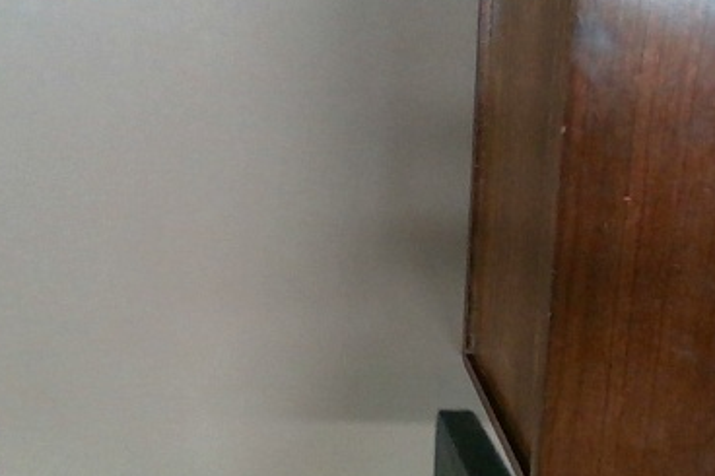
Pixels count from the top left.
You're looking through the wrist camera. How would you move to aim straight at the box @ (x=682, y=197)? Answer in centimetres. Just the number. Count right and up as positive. [23.8, 2.4]
